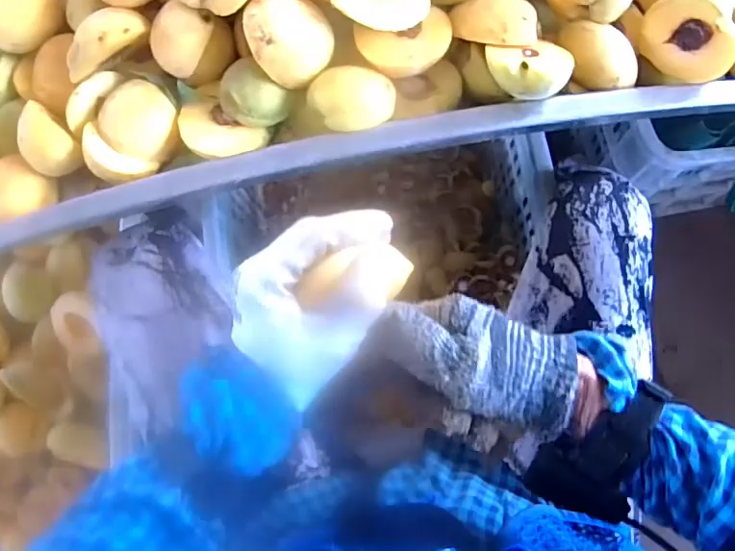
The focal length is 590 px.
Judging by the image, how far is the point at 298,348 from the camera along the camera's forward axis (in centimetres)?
30.6

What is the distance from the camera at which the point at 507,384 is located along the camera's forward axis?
0.32 metres

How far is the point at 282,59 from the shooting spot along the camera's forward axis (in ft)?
1.28

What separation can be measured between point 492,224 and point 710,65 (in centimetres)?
40.2

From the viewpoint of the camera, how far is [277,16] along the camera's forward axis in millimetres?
378

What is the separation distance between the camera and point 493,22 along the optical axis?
0.40 meters

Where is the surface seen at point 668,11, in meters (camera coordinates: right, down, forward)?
(0.242, -0.218, 0.401)

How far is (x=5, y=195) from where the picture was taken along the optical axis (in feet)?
1.39

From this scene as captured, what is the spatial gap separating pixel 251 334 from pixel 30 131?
0.28 metres

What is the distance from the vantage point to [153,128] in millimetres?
424

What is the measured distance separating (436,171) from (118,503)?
620 millimetres

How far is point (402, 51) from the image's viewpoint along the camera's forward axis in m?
0.40

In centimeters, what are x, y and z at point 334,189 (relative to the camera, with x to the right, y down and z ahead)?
(-4.8, -12.5, 85.6)

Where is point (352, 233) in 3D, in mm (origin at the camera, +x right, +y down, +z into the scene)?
(-8, -23, 323)

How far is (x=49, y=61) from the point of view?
0.43 meters
